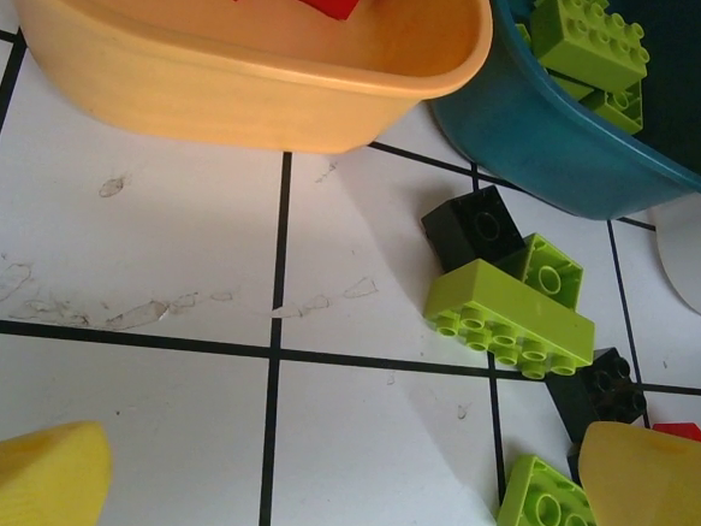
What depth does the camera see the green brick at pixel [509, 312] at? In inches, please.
7.2 in
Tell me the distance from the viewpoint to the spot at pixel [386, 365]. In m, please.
0.187 m
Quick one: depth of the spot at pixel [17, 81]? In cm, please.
15.8 cm
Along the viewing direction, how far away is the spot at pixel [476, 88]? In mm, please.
205 mm
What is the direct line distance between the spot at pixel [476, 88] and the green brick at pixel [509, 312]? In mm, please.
96 mm
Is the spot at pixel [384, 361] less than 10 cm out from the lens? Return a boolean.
false
